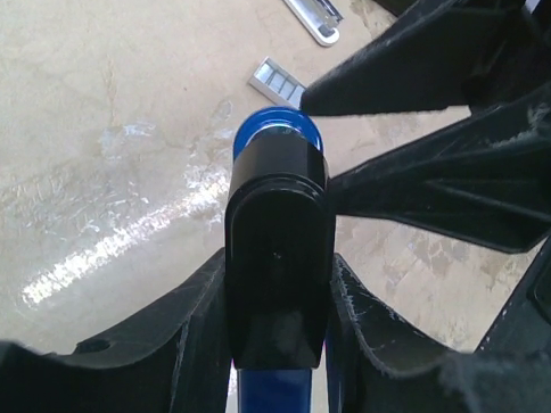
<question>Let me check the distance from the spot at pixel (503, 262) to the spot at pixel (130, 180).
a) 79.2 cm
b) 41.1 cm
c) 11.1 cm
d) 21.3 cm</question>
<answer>b)</answer>
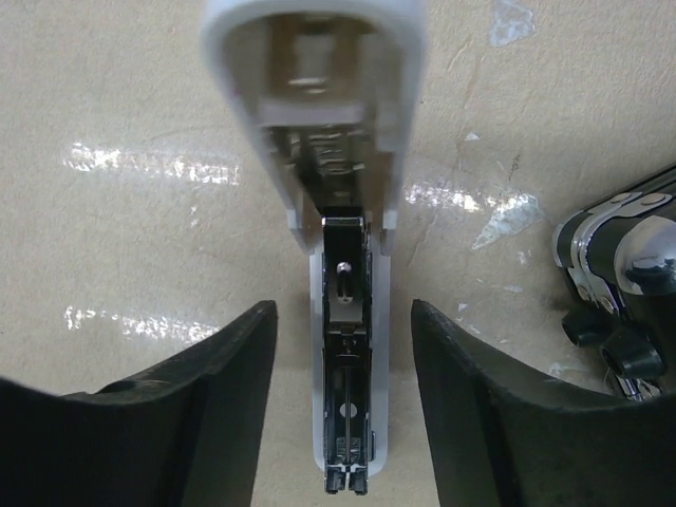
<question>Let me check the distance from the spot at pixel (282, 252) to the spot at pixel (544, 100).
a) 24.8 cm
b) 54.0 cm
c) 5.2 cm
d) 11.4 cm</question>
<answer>d)</answer>
